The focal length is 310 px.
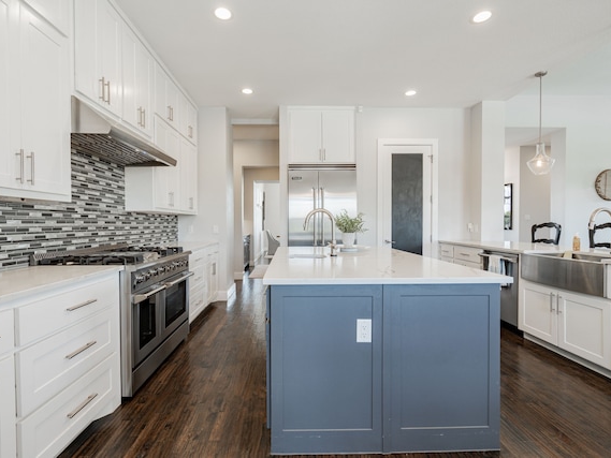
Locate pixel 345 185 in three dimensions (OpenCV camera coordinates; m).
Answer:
(0.56, -0.63, 4.53)

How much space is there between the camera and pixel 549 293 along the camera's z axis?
280 centimetres

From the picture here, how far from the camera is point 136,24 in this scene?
254 cm

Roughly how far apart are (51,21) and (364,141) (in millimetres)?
3705

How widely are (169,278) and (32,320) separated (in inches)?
50.2

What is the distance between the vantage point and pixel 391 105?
14.9 feet

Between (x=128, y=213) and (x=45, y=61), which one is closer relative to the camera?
(x=45, y=61)

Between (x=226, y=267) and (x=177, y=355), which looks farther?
(x=226, y=267)

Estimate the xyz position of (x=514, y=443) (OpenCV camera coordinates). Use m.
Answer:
(1.07, 1.10, 1.65)

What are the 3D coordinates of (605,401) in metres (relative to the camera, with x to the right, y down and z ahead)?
(1.90, 1.10, 2.07)

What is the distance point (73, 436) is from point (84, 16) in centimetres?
244

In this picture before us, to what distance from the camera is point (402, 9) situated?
2.44 metres

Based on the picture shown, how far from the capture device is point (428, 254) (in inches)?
185

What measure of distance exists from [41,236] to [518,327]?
4129mm

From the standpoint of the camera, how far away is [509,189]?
7.43 m

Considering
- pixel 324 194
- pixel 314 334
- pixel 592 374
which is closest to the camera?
pixel 314 334

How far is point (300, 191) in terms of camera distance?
14.6 feet

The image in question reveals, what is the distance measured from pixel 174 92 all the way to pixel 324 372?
3.41 m

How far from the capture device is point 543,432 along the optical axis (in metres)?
1.75

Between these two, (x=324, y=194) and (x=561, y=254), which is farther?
(x=324, y=194)

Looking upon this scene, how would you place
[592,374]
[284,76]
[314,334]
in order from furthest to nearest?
[284,76] > [592,374] > [314,334]

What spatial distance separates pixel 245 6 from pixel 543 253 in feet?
10.9

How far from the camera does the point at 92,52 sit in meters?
2.05
